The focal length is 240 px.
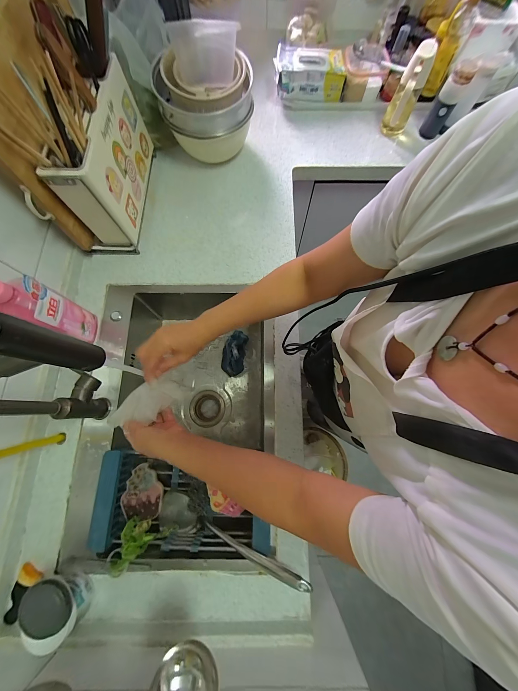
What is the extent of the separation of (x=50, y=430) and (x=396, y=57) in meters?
1.439

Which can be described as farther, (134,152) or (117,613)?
(134,152)

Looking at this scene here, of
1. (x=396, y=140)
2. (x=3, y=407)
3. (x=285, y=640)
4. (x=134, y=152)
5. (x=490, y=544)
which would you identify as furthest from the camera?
(x=396, y=140)

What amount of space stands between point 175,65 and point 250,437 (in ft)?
3.304

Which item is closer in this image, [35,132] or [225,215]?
[35,132]

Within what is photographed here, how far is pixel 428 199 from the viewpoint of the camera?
0.198 meters

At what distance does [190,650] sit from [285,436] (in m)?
0.342

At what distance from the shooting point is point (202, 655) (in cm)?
32.2

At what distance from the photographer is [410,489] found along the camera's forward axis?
216 millimetres

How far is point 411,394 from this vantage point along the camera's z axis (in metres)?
0.215

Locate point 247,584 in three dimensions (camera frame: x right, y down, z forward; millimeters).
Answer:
(-23, 484, 488)

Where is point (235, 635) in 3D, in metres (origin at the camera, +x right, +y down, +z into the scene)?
(-0.042, 0.531, 0.442)

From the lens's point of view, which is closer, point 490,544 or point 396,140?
point 490,544

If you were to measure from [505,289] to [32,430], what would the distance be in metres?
0.781

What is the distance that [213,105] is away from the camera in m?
0.592

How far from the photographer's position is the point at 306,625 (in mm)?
456

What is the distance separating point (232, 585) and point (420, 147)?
4.312 feet

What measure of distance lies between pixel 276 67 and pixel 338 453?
137.0cm

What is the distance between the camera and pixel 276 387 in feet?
1.924

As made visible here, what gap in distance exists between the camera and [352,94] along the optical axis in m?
0.801

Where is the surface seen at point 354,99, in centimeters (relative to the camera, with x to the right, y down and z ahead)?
(32.1, -83.2, 81.3)

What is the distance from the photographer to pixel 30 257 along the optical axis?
1.764ft

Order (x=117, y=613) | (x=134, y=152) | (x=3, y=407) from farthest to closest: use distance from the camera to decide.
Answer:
(x=134, y=152) > (x=117, y=613) > (x=3, y=407)
